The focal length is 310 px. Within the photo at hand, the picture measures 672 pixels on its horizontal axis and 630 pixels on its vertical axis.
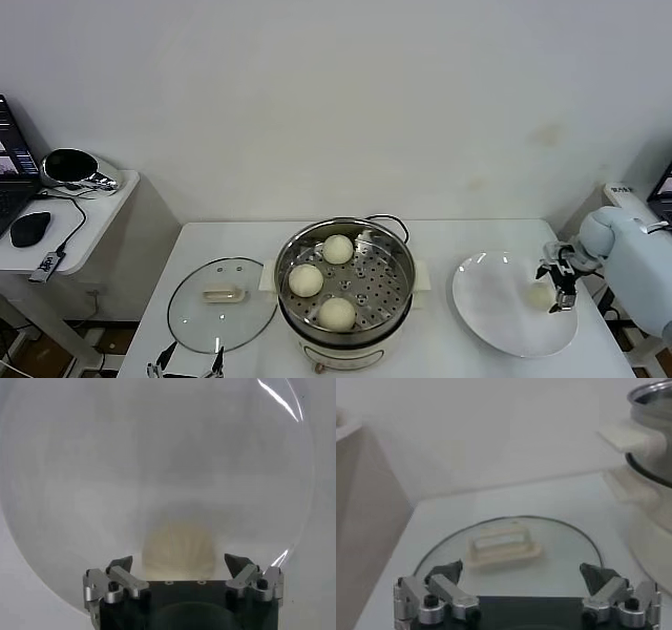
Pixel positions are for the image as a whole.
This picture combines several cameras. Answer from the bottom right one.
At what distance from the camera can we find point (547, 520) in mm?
545

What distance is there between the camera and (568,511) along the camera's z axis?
563 mm

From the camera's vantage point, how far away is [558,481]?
0.68 m

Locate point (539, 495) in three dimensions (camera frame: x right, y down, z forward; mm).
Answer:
(74, -19, 640)

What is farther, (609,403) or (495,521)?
(609,403)

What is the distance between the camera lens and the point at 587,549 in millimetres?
460

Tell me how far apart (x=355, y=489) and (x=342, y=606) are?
1.267ft

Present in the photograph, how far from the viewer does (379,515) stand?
75.6 cm

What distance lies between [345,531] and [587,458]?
620 mm

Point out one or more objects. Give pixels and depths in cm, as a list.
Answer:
- cover [505,549]: 43.9 cm

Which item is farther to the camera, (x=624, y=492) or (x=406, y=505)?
(x=406, y=505)

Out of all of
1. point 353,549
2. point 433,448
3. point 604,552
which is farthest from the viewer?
point 353,549

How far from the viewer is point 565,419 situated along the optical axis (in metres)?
0.64

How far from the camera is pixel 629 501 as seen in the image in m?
0.33

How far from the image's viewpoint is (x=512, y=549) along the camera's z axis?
0.44 m

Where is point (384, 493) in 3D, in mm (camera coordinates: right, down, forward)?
(-283, -26, 727)

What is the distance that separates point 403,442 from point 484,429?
0.597ft

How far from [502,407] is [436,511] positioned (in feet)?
0.86
